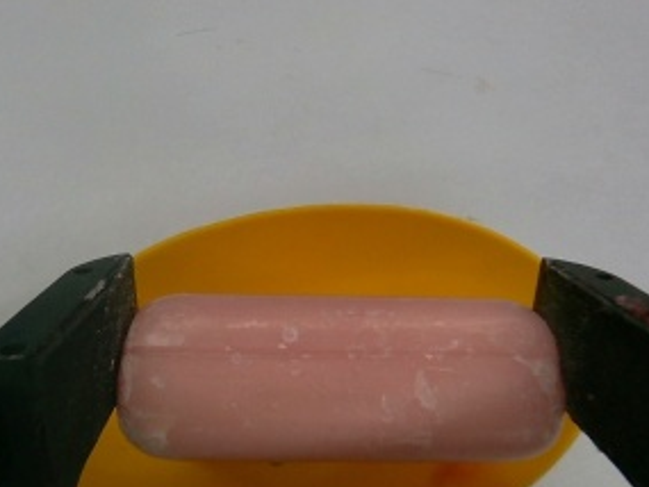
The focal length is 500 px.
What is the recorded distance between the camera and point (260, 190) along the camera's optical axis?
0.624 ft

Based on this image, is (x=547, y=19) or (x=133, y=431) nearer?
(x=133, y=431)

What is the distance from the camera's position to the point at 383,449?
77 mm

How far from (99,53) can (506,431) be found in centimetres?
21.8

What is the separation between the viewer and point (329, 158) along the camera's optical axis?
0.20 metres

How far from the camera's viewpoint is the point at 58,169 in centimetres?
18.5

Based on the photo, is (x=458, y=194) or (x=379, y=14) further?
(x=379, y=14)

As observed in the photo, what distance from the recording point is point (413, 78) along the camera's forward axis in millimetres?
225

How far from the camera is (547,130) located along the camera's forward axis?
8.61 inches

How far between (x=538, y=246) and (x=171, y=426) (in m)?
0.16

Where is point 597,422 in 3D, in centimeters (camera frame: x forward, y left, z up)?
(7.9, -4.2, -2.8)

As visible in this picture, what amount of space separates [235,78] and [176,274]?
12.4cm

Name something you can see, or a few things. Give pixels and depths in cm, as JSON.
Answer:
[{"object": "shallow orange bowl", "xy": [338, 249], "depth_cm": 13.1}, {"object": "pink sausage", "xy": [340, 378], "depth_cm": 7.6}]

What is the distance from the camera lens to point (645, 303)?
0.08 m

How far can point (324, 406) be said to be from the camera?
7.5 cm

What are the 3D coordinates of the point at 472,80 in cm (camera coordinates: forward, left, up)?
(22.8, -6.5, 7.2)

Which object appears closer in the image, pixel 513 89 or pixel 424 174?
pixel 424 174

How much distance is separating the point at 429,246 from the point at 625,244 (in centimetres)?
10.9
